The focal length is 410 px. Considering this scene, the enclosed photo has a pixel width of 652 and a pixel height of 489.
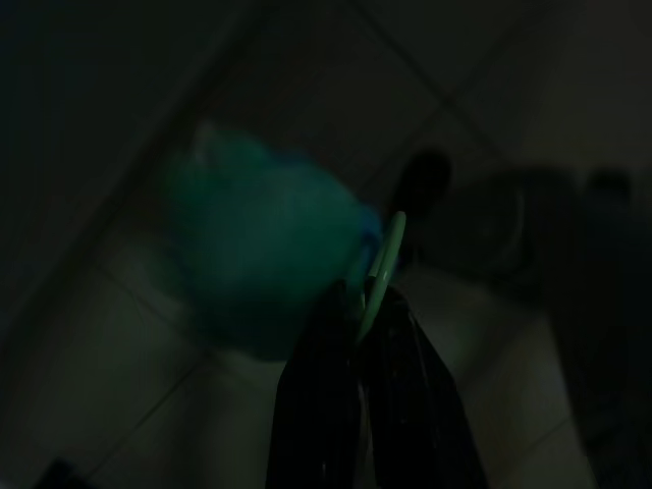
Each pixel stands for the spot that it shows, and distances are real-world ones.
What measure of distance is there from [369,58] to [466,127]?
0.555ft

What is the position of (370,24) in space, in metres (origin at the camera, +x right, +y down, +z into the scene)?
(0.056, -0.306, 0.555)

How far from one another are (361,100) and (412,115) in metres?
0.077

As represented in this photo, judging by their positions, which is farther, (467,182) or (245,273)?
(467,182)

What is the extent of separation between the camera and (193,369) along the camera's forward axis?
706 millimetres

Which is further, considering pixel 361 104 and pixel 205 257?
pixel 361 104

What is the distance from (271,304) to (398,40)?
0.544 metres

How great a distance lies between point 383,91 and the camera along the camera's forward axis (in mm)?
584

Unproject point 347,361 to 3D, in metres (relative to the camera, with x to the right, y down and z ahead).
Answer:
(0.003, 0.021, 0.076)

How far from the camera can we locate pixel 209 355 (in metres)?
0.698

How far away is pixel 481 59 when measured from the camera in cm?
55.6

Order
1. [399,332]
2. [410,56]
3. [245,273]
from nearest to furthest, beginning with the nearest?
[399,332] < [245,273] < [410,56]

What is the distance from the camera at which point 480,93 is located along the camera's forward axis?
570 mm

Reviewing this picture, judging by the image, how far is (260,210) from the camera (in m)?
0.122

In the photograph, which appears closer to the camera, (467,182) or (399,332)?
(399,332)

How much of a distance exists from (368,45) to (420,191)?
0.719 ft

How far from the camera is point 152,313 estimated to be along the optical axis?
0.684m

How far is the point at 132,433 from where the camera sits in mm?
759

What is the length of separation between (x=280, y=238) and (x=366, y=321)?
0.147 feet

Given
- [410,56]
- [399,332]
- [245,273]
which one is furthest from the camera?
[410,56]

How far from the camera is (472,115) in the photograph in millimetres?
580

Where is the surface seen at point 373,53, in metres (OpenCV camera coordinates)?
(0.062, -0.272, 0.568)

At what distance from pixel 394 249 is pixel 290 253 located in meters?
0.035
